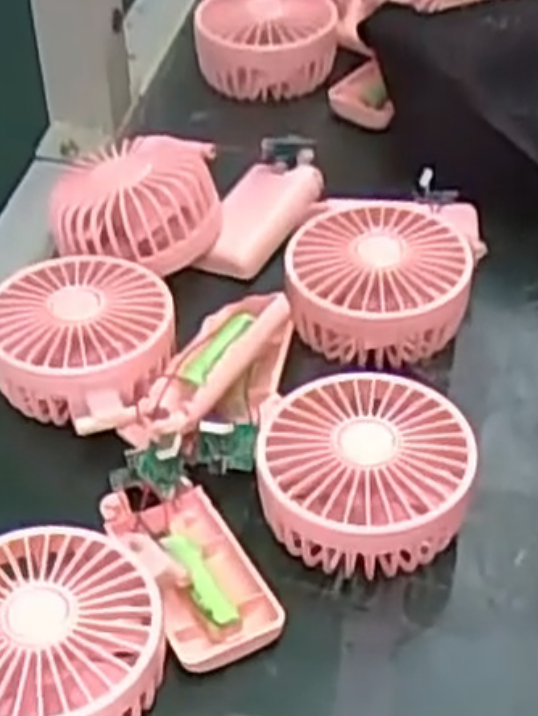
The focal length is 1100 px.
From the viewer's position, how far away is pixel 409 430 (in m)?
0.456

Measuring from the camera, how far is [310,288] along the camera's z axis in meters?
0.528

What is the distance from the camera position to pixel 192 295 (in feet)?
1.947

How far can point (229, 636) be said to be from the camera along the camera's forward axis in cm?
41.8

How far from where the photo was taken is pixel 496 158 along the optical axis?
1.975ft

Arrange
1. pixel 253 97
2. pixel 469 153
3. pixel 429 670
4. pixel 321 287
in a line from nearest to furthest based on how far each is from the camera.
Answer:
pixel 429 670 < pixel 321 287 < pixel 469 153 < pixel 253 97

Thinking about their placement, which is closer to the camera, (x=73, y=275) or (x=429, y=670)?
(x=429, y=670)

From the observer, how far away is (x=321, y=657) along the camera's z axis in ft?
1.370

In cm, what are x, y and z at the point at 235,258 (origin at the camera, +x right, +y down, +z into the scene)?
(-1.7, -5.1, 59.0)

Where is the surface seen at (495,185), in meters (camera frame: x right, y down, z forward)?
(0.120, -0.090, 0.609)

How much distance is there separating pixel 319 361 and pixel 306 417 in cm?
8.6

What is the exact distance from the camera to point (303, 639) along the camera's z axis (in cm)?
42.1

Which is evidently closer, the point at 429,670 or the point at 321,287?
the point at 429,670

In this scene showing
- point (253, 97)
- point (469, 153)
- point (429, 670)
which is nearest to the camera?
point (429, 670)

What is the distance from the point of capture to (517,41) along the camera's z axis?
63.2 cm

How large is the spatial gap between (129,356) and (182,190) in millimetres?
124

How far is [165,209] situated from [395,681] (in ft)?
0.884

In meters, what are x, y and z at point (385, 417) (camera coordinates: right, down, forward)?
(0.049, 0.025, 0.466)

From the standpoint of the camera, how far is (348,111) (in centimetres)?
70.2

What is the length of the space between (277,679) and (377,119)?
0.392 metres

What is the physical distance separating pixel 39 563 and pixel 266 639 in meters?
0.094

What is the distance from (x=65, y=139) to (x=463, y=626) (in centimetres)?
37.0

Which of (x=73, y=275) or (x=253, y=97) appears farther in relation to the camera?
(x=253, y=97)
